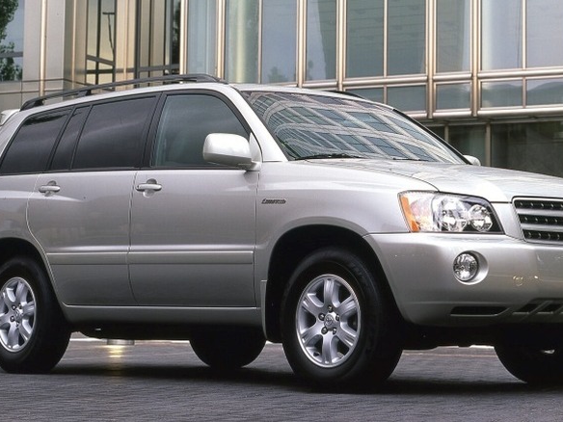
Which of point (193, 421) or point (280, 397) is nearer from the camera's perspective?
point (193, 421)

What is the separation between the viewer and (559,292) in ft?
38.3

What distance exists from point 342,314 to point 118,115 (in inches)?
140

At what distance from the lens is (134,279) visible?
45.7ft

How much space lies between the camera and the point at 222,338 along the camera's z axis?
16.2m

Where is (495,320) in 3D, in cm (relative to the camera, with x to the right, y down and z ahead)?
(120, 62, 1167)

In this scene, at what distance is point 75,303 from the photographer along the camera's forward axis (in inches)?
579

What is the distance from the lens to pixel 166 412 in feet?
34.6

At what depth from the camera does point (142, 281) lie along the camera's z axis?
545 inches

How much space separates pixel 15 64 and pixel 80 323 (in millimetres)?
36151

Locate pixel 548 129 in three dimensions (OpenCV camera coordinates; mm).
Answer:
(4791, -1464, 37282)

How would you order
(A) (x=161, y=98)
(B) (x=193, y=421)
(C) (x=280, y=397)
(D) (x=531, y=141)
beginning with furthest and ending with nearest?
(D) (x=531, y=141)
(A) (x=161, y=98)
(C) (x=280, y=397)
(B) (x=193, y=421)

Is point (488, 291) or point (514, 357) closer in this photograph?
point (488, 291)

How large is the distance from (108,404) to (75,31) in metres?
38.8

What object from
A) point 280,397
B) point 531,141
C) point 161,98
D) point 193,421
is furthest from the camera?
point 531,141

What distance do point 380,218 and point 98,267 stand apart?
3142 mm

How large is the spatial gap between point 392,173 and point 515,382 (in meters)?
3.02

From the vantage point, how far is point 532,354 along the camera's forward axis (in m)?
13.8

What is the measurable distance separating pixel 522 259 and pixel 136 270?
3.31 metres

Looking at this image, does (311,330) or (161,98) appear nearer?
(311,330)

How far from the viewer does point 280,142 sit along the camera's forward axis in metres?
13.1

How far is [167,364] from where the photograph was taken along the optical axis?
17.8m

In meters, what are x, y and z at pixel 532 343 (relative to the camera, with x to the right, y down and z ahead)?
(1.53, 0.81, 12.66)
